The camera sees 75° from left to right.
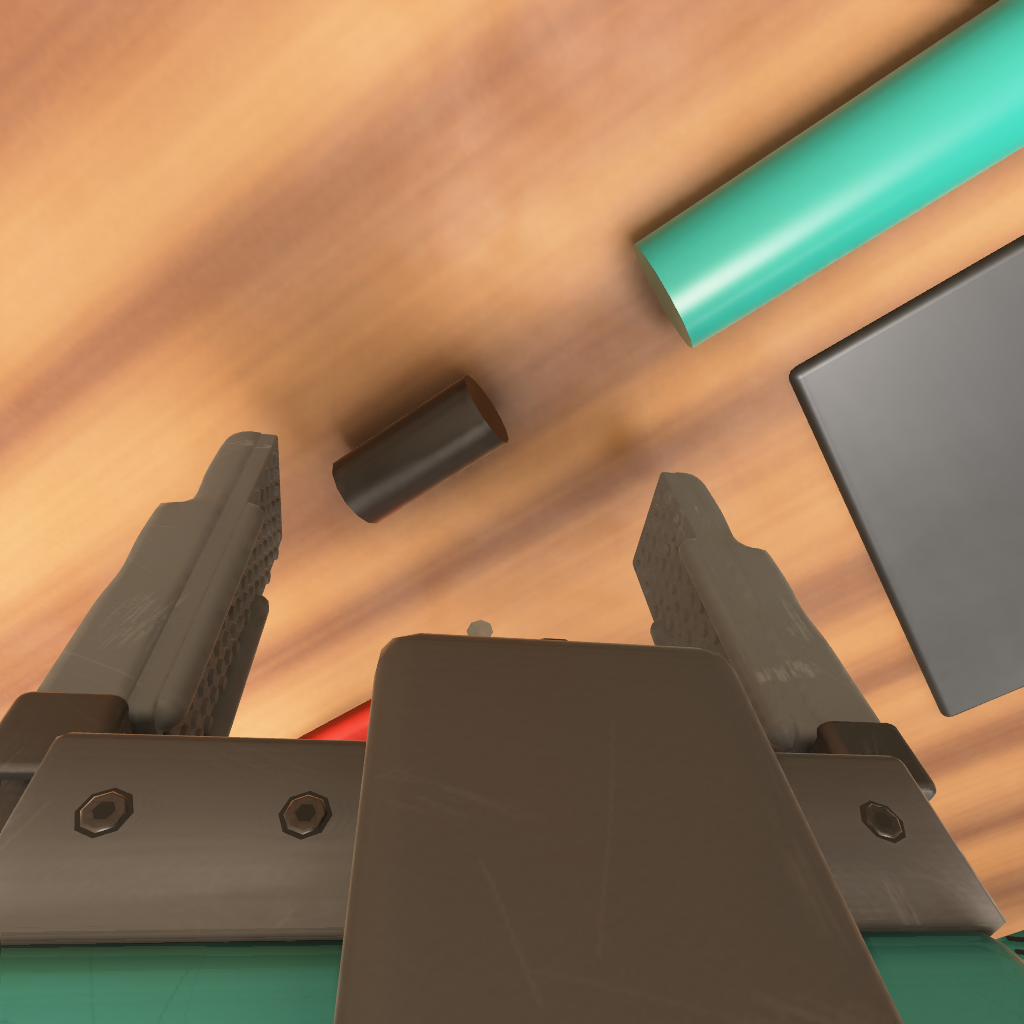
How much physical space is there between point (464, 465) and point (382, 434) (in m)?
0.02

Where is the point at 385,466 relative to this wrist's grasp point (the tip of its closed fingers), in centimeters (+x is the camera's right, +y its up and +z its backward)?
(-2.2, 0.9, -0.8)

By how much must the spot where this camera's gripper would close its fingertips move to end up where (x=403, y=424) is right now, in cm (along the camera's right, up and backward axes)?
(-1.7, 2.0, -0.9)

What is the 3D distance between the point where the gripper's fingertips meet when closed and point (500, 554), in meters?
0.05

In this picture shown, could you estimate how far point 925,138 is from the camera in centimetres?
13.0

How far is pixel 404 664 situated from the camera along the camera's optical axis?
0.05m

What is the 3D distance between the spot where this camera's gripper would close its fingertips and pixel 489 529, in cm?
4.3

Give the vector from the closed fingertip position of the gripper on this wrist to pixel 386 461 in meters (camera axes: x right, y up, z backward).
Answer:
(-0.021, 0.011, -0.008)

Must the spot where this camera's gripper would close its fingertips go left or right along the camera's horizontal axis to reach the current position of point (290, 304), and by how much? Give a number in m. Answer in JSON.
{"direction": "left", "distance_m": 0.045}

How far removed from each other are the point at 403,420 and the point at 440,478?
17 millimetres

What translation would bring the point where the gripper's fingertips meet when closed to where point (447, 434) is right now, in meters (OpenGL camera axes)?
(-0.006, 0.017, -0.004)

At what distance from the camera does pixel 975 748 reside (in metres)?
0.26

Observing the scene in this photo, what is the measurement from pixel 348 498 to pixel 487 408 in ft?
0.14

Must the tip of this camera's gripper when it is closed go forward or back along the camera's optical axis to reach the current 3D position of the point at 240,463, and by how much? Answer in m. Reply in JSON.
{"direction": "back", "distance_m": 0.028}

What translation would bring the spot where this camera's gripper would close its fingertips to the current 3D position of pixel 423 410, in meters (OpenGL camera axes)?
(-0.012, 0.023, -0.008)

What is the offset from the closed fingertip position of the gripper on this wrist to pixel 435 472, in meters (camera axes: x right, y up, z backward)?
(-0.009, 0.008, -0.009)

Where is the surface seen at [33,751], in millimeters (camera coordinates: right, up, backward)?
(-53, -26, -73)

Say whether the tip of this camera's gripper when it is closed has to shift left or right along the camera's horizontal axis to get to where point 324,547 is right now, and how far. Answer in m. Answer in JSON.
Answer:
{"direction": "left", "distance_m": 0.047}

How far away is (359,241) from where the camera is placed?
15.9 centimetres

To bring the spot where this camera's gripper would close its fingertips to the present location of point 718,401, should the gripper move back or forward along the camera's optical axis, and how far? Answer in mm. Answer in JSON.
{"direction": "forward", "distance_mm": 25}
